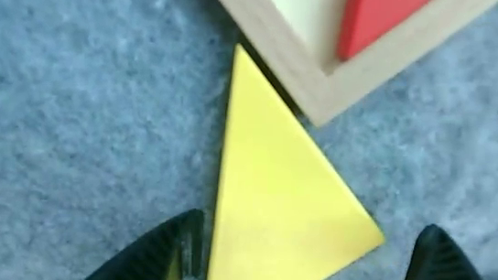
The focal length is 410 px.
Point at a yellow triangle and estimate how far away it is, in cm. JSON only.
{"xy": [277, 216], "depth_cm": 11.4}
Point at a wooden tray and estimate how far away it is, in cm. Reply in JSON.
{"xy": [291, 79], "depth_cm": 9.9}
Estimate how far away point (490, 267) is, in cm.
12.7
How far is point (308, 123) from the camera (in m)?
0.11
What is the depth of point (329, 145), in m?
0.11
